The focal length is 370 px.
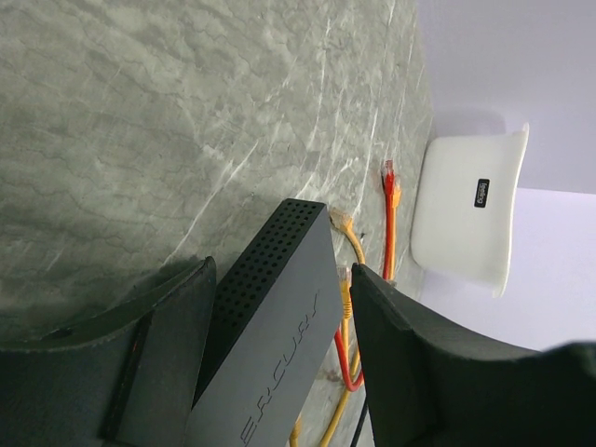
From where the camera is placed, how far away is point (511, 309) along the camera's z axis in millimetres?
833

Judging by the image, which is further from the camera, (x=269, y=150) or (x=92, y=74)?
(x=269, y=150)

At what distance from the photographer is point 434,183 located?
598mm

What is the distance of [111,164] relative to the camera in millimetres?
112

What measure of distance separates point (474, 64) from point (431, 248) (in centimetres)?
27.9

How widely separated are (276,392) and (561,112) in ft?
2.081

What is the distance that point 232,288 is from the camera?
0.521 ft

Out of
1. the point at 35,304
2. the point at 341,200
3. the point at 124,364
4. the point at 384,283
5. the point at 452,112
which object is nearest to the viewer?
the point at 124,364

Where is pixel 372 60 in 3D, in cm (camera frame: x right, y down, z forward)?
(6.6, -14.4, 31.5)

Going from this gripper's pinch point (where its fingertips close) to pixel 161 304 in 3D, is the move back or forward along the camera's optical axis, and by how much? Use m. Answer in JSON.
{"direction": "back", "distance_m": 0.054}

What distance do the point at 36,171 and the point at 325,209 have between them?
132mm

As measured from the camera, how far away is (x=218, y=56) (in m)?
0.147

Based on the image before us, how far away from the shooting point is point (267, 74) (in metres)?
0.180

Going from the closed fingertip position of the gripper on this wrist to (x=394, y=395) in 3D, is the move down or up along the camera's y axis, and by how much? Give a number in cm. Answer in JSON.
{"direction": "down", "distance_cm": 2.2}

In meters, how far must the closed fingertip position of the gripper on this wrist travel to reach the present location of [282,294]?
0.019

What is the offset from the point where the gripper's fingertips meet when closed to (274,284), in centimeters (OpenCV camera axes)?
(-0.4, 0.7, 0.7)

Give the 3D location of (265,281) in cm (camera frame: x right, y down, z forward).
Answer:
(-1.3, 2.4, 15.8)

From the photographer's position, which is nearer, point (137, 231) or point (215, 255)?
point (137, 231)

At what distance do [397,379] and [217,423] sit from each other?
0.255 feet

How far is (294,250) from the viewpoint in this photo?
170mm

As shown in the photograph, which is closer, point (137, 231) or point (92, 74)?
point (92, 74)

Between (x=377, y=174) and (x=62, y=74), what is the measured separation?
12.56 inches

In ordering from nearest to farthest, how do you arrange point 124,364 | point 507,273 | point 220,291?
1. point 124,364
2. point 220,291
3. point 507,273

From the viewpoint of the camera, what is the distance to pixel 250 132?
17.4 cm

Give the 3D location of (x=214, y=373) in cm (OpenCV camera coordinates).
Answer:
(-2.9, 5.2, 12.7)

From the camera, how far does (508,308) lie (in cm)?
83.5

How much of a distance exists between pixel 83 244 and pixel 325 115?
0.180 m
